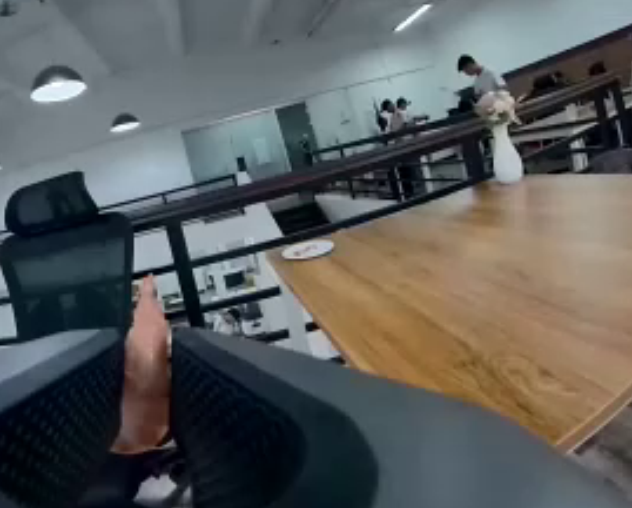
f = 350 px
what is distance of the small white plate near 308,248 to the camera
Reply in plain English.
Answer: The z-distance from the camera to the small white plate near 308,248 is 1.15 meters.
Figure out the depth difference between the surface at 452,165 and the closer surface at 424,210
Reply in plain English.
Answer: The distance from the camera to the surface at 452,165 exceeds that to the surface at 424,210 by 3.34 meters.
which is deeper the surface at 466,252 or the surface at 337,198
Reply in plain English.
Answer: Measured from the camera, the farther of the surface at 466,252 and the surface at 337,198 is the surface at 337,198.
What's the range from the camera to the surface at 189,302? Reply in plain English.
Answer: From where the picture was taken, the surface at 189,302 is about 1.30 meters away.
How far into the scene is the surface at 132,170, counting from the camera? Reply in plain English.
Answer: The distance between the camera and the surface at 132,170 comes out to 5.47 meters.
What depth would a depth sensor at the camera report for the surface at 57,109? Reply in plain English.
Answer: Along the camera's viewing axis, the surface at 57,109 is 4.68 meters out.
